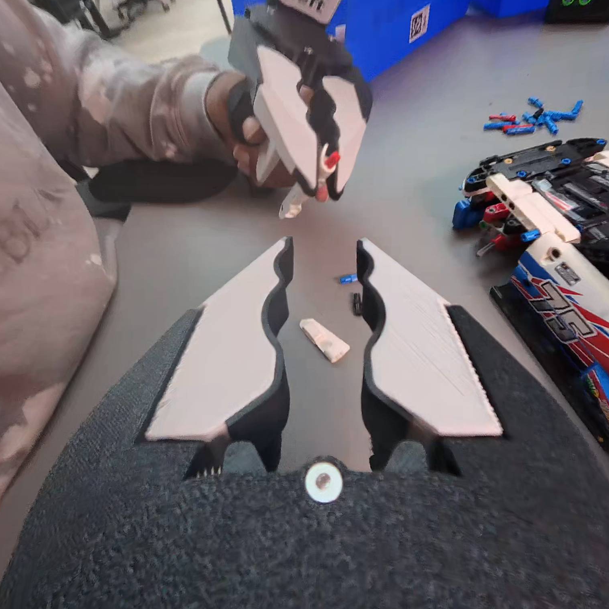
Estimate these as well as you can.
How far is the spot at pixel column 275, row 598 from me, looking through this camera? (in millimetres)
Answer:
Somewhere near 45 mm.
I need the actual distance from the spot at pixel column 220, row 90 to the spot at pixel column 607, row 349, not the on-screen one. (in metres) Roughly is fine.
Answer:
Close to 0.32 m.
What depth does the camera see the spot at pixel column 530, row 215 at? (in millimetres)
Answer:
Somewhere near 170 mm.
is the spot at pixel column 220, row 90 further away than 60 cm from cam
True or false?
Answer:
false
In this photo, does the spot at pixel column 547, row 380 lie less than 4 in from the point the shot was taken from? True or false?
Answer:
false
